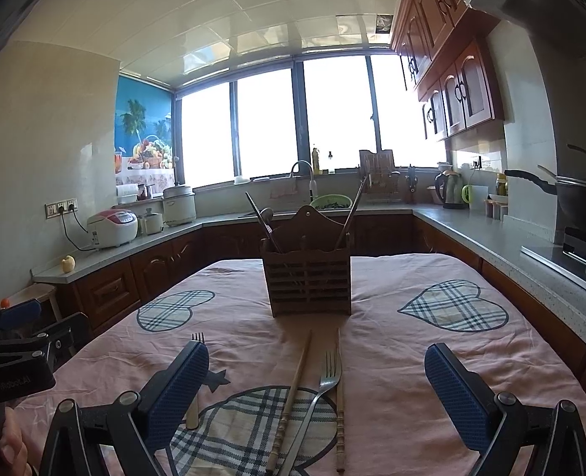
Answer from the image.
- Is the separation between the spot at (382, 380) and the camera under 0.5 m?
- Yes
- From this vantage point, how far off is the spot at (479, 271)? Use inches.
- Maybe 22.0 in.
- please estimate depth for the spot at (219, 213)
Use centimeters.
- The camera is 221.7 cm from the spot at (219, 213).
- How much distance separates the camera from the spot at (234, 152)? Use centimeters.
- Roughly 224.2 cm.
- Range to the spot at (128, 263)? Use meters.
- It's roughly 1.055 m from the lens.
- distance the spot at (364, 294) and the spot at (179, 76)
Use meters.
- Approximately 2.703 m.
